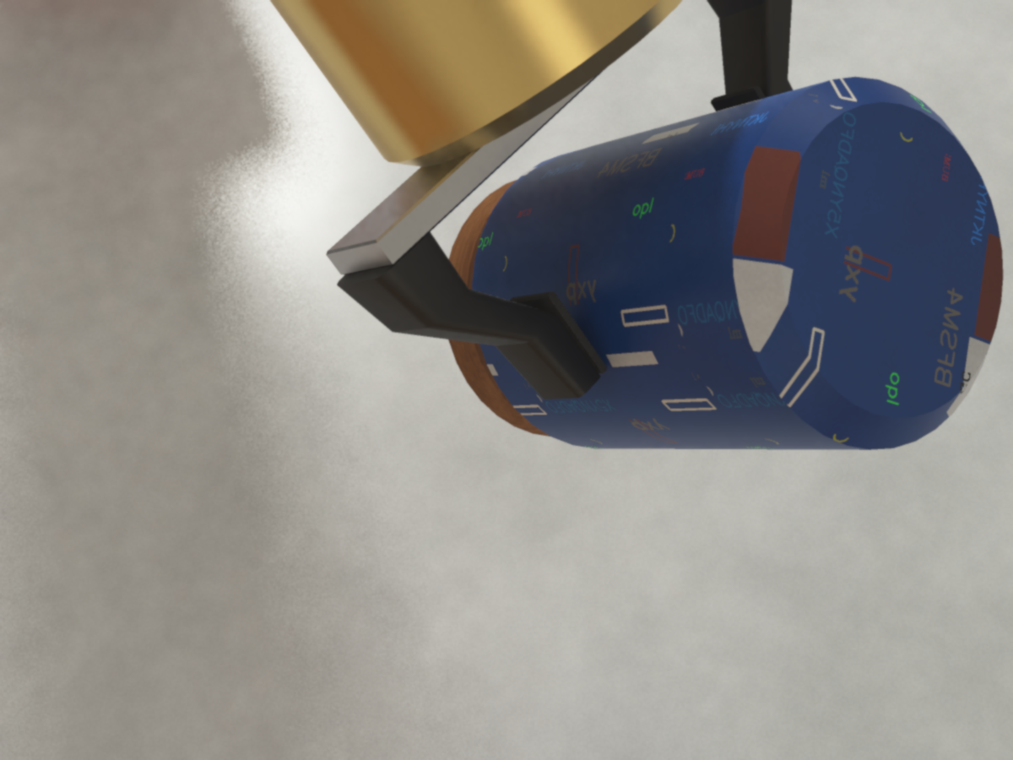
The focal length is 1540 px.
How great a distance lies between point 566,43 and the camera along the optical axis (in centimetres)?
28.0

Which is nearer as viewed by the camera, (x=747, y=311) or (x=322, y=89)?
(x=747, y=311)

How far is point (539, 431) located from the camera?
1.236ft

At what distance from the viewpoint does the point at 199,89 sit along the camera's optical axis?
0.625 metres

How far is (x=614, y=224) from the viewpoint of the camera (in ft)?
1.017

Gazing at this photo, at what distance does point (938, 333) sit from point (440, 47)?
0.110 meters

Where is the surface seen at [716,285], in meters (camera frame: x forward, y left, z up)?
(0.282, -0.038, 0.017)

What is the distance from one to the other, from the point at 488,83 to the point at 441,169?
24 millimetres

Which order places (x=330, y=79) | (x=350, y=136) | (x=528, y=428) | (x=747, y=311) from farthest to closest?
(x=350, y=136), (x=528, y=428), (x=330, y=79), (x=747, y=311)

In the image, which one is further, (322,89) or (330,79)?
(322,89)

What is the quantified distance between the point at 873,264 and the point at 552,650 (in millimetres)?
247

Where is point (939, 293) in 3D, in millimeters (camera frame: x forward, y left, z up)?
(298, -84, 17)

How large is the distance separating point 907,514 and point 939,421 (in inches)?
9.20

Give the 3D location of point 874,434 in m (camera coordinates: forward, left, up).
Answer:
(0.292, -0.070, -0.010)

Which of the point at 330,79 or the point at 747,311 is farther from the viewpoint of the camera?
the point at 330,79

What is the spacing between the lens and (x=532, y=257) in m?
0.333

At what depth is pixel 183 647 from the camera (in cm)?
50.3

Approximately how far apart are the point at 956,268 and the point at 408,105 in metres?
0.111

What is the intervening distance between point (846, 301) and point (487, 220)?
0.351 ft

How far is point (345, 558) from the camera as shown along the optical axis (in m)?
0.519

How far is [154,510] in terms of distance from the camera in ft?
1.734

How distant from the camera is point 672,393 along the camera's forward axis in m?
0.307

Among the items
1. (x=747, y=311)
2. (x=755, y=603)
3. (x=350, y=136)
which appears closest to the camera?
(x=747, y=311)
